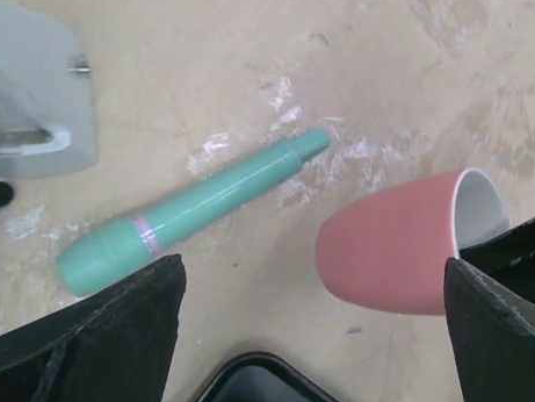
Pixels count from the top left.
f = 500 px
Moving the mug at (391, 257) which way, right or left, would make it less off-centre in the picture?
left
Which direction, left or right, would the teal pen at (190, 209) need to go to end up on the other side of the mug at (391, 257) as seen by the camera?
right
